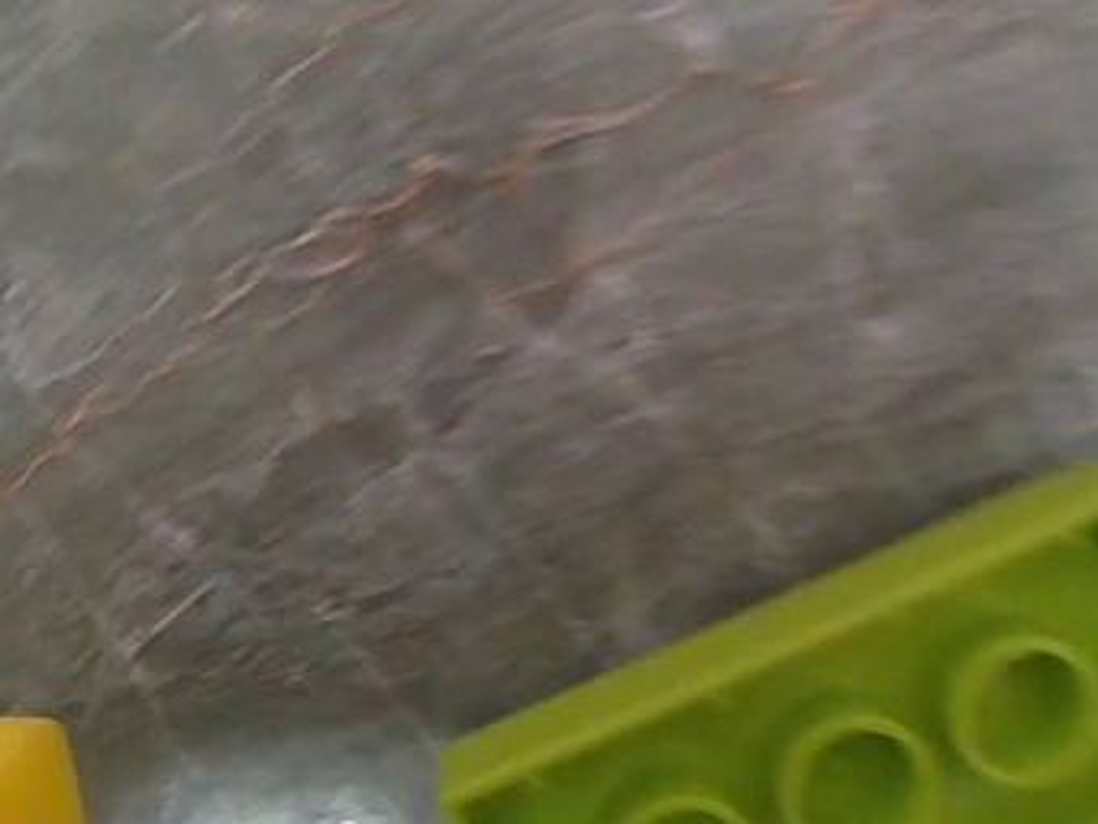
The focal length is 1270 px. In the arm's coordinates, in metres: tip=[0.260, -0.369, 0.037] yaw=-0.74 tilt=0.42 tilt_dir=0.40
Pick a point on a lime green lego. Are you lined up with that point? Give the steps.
Lime green lego: pixel (841, 780)
Spot straight below the gripper: (572, 728)
Offset right in the picture ≈ 0.022 m
Offset up in the picture ≈ -0.007 m
Picture right, in the arm's axes = (cos(yaw), sin(yaw)) = (cos(-0.74), sin(-0.74)) = (0.738, -0.674)
Picture up, in the arm's axes = (-sin(yaw), cos(yaw)) = (0.674, 0.738)
Move = offset right · picture right + offset up · picture up = 0.022 · (0.738, -0.674) + (-0.007) · (0.674, 0.738) = (0.012, -0.020) m
New position = tip + move = (0.260, -0.369) + (0.012, -0.020) = (0.272, -0.389) m
Distance to move = √(0.012² + (-0.020)²) = 0.023 m
Lined up (within 0.02 m)? 0.023 ≥ 0.02, so no
